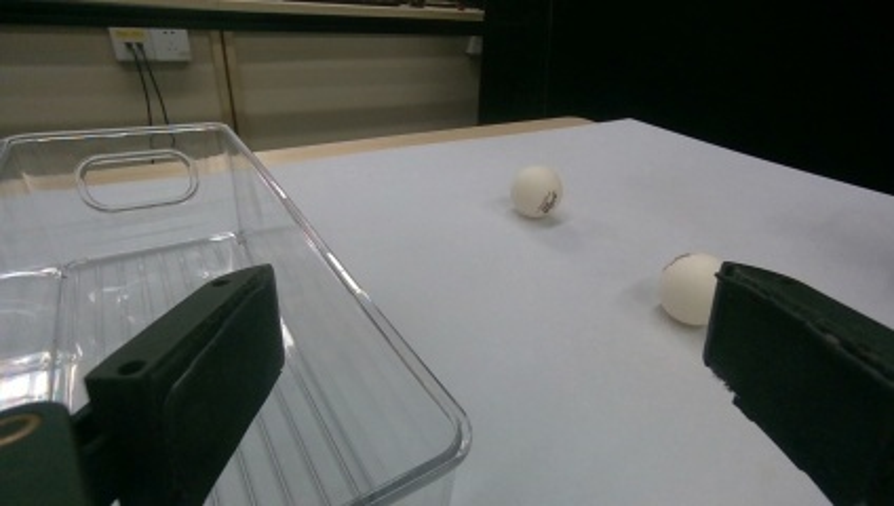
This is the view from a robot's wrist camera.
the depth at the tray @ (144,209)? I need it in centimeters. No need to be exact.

I'd say 27 cm.

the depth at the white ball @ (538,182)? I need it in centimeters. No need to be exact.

I'd say 34 cm.

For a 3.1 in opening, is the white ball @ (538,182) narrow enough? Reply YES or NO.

YES

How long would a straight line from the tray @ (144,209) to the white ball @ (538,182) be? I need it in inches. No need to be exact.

roughly 10 in

